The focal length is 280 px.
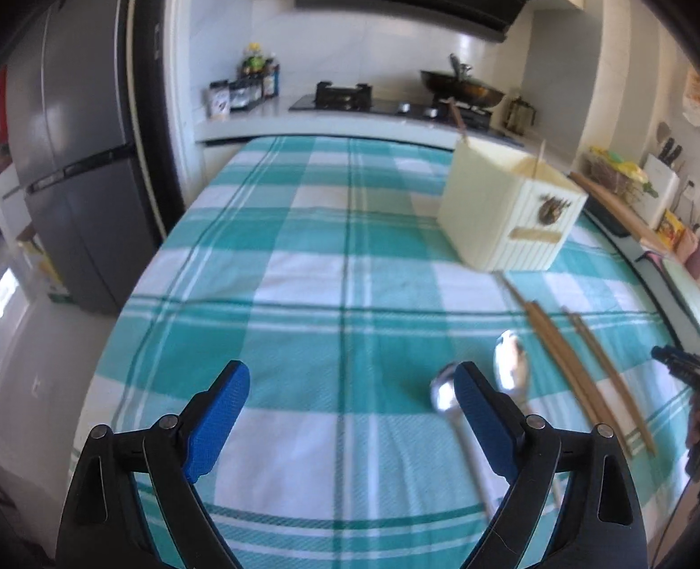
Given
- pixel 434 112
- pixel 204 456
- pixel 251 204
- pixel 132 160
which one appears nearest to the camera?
pixel 204 456

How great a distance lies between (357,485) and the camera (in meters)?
0.14

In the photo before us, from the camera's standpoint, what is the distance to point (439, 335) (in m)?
0.23

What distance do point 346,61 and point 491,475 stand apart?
4.353 feet

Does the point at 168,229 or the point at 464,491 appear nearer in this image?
the point at 464,491

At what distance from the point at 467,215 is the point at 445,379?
0.650 feet

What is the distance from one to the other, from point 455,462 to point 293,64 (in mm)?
1329

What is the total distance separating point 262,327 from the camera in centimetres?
22.5

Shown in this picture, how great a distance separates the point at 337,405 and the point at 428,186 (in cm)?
41.0

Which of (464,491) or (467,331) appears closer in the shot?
(464,491)

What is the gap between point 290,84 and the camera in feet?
3.13

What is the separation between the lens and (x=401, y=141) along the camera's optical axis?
2.113 ft

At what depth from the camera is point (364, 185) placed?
0.44 meters

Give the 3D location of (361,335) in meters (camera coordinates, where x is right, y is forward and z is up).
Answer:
(0.010, 0.229, -0.042)

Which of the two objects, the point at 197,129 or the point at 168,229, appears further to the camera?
the point at 168,229

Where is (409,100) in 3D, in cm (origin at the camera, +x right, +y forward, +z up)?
(26.8, 102.9, 83.0)

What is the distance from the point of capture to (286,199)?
38.3 cm

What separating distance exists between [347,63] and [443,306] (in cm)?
116.3

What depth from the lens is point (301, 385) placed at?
0.19m

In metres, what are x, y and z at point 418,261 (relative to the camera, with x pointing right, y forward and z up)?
(0.077, 0.305, 0.026)

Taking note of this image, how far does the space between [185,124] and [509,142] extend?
95.5cm

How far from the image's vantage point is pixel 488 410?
0.08 meters

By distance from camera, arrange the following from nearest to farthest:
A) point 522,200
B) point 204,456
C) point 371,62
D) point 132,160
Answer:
point 204,456 → point 522,200 → point 132,160 → point 371,62
